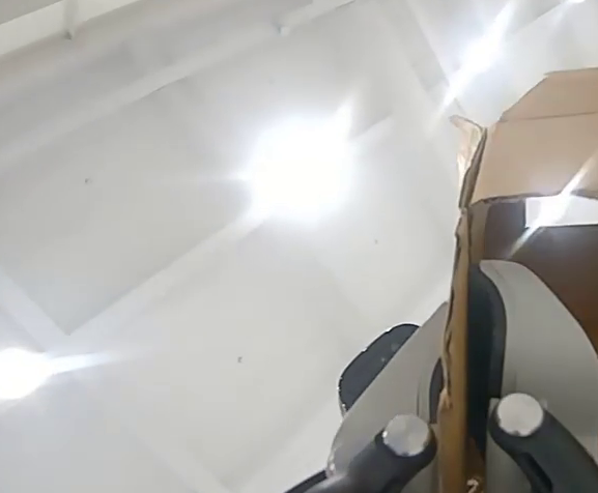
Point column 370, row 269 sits 402.8 cm from the camera.
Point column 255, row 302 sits 387.8 cm from the camera.
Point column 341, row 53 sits 421.2 cm from the camera.
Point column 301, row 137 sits 408.2 cm from the camera.
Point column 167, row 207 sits 388.4 cm from the camera.
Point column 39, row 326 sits 364.7 cm from the camera.
